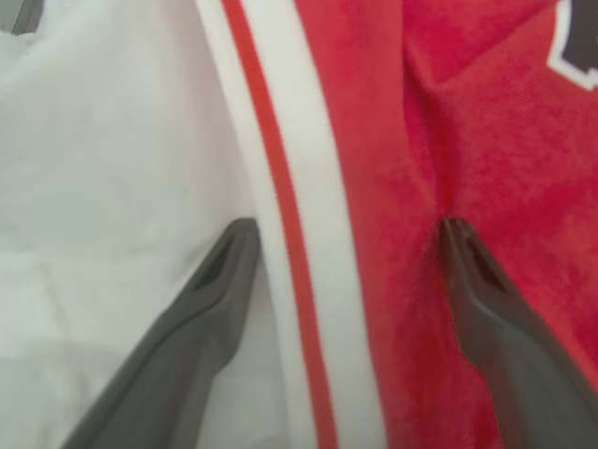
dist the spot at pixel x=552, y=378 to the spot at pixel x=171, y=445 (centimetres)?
5.6 centimetres
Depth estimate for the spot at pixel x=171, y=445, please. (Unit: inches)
2.6 inches
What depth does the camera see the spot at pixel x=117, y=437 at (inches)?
2.4 inches
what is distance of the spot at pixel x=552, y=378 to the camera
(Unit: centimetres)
6.4 centimetres
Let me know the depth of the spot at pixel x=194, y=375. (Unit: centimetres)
7.3 centimetres
